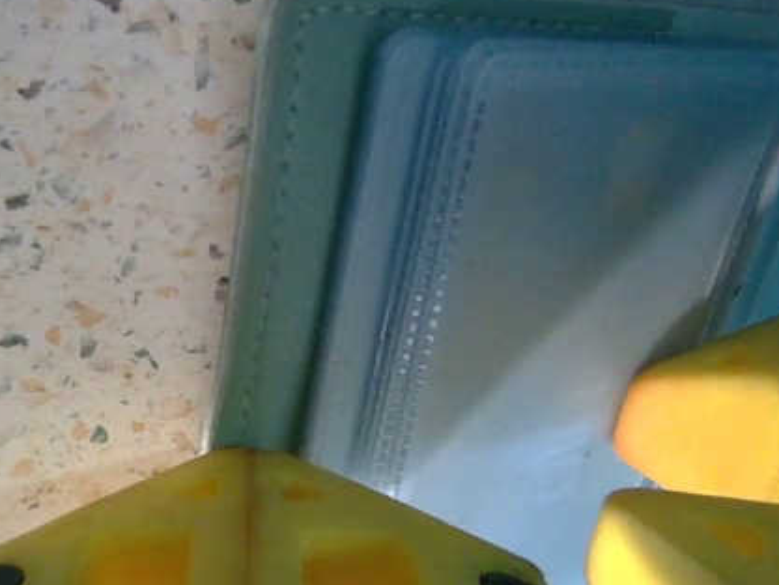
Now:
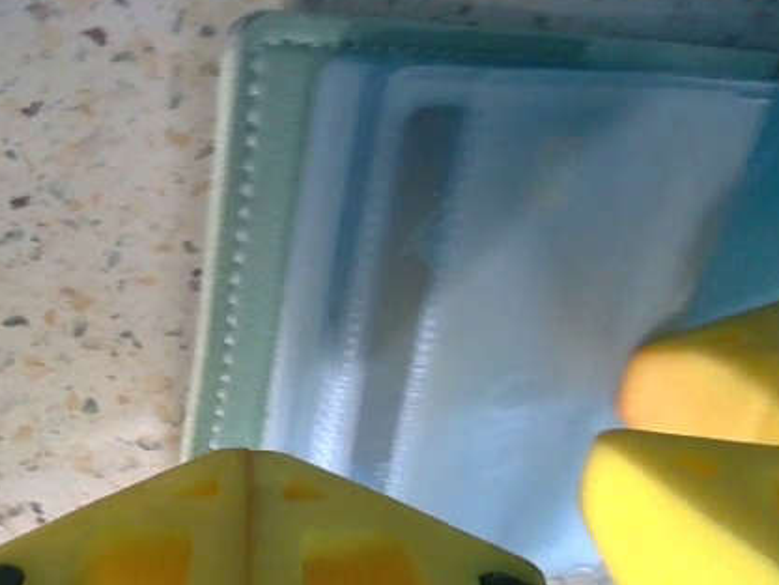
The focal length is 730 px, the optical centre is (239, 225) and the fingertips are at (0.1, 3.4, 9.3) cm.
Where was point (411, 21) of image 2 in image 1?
out of view
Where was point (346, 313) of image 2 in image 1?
[400, 324]
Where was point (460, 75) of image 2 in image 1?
[536, 50]
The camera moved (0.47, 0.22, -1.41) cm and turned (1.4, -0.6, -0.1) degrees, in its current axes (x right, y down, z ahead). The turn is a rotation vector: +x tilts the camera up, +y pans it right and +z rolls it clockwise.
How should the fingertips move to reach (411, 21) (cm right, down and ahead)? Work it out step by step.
Same point in image 1: out of view, so can't triangulate
Depth ≈ 9.8 cm
Right of the camera = (x − centre x) × depth / focal length = (411 − 239) × 9.8 / 730 = 2.3 cm
Down from the camera = (y − centre y) × depth / focal length = (21 − 225) × 9.8 / 730 = -2.7 cm
Offset = (right, down, depth) − fingertips = (2.3, -2.7, 9.8) − (0.1, 3.4, 9.3) = (2.2, -6.1, 0.5) cm
Between the fingers? no
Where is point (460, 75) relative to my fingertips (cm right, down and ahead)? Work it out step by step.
Same point in image 1: (536, 50)
Lens distortion: small
With the camera's turn undone = (536, 50) rotated by (-1.4, 0.6, 0.1) degrees = (544, 69)
Disparity in x = 544 − 460 = 84 px
Pixels from centre = 544 − 239 = 305 px
Depth = (focal length × move right − pixels from centre × move ahead) / disparity = (730 × 0.47 − 305 × (-1.41)) / 84 = (343.1 − (-430.05)) / 84 = 773.15 / 84 = 9.2 cm
Right of the camera = (x − centre x) × depth / focal length = (460 − 239) × 9.2 / 730 = 2.8 cm
Down from the camera = (y − centre y) × depth / focal length = (75 − 225) × 9.2 / 730 = -1.9 cm
Offset = (right, down, depth) − fingertips = (2.8, -1.9, 9.2) − (0.1, 3.4, 9.3) = (2.7, -5.3, -0.1) cm
Between the fingers? no
